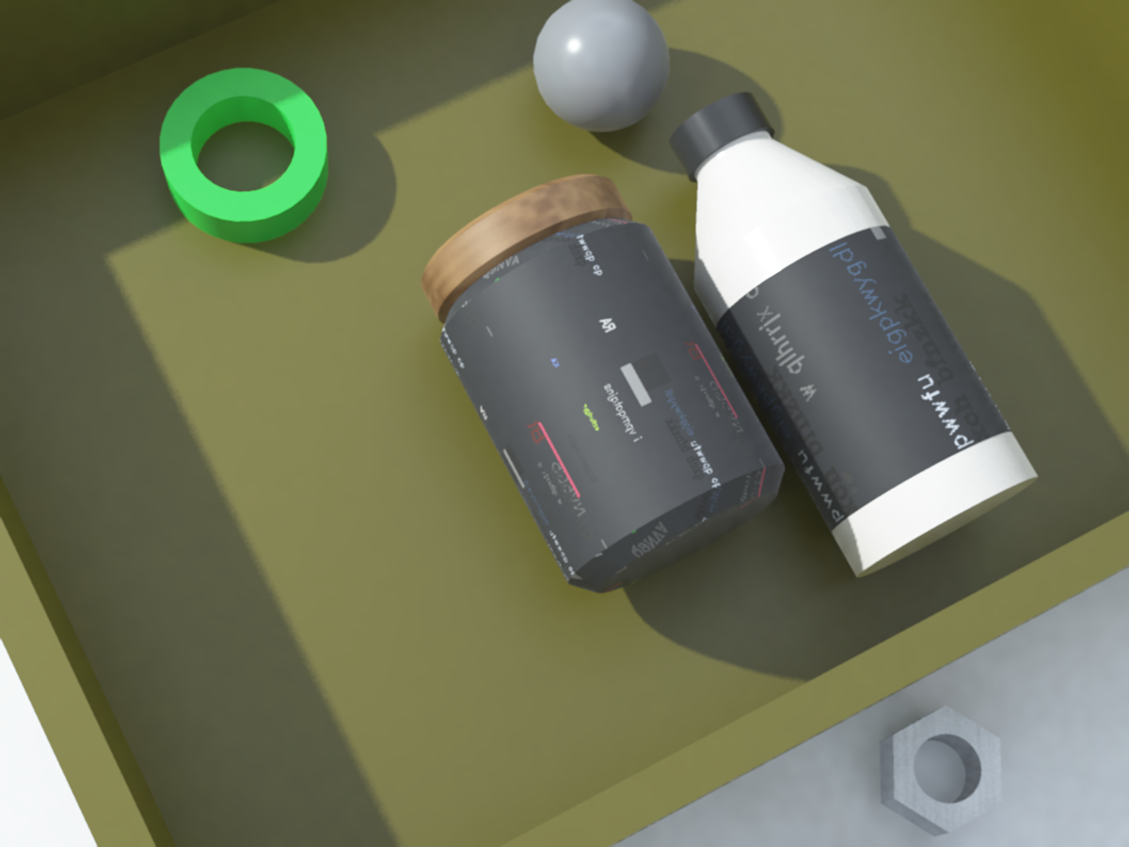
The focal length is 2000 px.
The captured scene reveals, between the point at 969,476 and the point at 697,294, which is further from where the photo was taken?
the point at 697,294

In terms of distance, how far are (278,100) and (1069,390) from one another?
0.869ft

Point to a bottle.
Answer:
(840, 343)

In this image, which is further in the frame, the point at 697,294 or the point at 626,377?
the point at 697,294

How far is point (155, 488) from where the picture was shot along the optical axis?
0.603 meters

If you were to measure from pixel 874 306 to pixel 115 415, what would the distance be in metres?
0.230

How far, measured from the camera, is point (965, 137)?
0.656 m

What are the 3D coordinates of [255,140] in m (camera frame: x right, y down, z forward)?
(-0.098, -0.090, 0.635)

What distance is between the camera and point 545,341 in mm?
555

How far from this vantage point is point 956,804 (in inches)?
22.96

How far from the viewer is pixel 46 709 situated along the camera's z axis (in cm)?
51.2

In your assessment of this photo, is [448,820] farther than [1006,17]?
No

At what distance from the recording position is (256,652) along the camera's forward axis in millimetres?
592

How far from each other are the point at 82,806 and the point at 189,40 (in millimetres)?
258

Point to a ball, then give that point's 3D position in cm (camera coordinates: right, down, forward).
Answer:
[601, 63], at (1.1, -10.9, 60.8)

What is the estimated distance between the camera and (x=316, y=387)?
24.23 inches

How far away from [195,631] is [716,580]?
15.7 centimetres

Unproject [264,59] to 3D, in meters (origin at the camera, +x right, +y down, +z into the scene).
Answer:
(-0.096, -0.117, 0.643)

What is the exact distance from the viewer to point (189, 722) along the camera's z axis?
1.920 ft
